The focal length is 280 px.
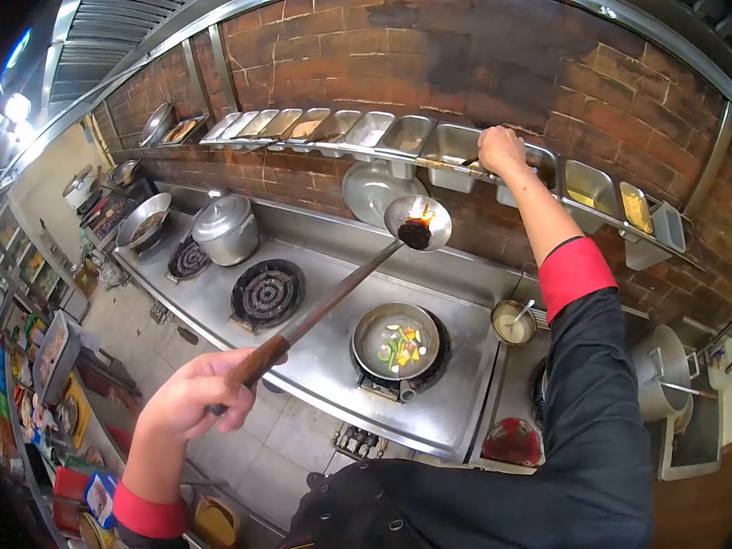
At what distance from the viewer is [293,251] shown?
1285mm

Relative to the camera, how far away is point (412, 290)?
1.081 meters

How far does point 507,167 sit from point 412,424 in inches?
29.36

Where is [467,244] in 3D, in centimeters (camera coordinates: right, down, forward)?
(34.4, -10.3, 90.9)

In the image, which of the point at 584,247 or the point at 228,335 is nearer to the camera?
the point at 584,247

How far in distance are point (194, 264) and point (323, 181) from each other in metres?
0.854

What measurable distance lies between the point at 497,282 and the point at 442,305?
9.13 inches

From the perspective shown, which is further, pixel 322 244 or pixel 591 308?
pixel 322 244

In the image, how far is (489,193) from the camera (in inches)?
30.59

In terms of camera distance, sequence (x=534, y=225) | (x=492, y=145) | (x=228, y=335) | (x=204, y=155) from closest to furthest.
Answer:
(x=534, y=225), (x=492, y=145), (x=228, y=335), (x=204, y=155)

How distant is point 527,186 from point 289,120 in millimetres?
731

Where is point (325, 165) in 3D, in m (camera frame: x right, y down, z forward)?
(-0.153, -0.401, 0.982)

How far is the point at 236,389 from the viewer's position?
0.682ft

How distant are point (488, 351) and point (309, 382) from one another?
0.623 m

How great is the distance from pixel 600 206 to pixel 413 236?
20.01 inches

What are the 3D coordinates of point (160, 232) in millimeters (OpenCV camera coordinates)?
(-1351, -270, 1471)

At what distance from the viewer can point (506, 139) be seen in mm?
403

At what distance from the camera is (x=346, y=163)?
0.950 metres

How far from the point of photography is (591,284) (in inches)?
10.02

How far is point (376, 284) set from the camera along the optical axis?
1099 millimetres

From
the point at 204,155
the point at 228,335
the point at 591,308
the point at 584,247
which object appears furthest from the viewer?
the point at 204,155

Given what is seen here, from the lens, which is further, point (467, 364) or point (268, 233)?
point (268, 233)

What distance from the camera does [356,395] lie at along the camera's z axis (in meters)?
0.847
